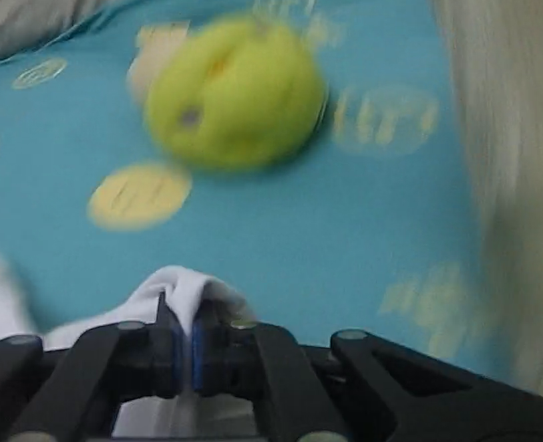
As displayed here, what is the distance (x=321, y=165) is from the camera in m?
0.340

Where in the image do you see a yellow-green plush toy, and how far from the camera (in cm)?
(235, 94), 31.8 cm

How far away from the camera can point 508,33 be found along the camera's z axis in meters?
0.114

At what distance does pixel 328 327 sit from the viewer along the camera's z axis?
234 mm

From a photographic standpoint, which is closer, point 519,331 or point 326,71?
point 519,331

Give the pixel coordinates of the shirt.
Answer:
(192, 295)

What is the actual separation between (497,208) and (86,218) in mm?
263

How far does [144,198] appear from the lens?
33.0cm

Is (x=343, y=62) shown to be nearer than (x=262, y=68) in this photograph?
No

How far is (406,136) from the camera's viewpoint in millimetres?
340

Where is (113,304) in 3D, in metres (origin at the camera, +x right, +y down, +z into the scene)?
(-0.084, 0.046, 0.255)

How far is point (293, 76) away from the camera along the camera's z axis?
1.075 ft

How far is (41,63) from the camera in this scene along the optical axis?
61.0cm

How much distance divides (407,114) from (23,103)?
0.422 m

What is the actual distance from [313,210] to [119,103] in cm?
25.4

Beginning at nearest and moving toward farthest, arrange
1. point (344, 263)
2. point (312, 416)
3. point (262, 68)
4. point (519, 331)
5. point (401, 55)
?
point (312, 416) < point (519, 331) < point (344, 263) < point (262, 68) < point (401, 55)

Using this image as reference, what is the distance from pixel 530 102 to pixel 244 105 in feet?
0.746

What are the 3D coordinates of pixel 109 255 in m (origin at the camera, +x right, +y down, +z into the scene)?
(-0.097, 0.021, 0.289)

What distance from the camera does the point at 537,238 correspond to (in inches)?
4.91
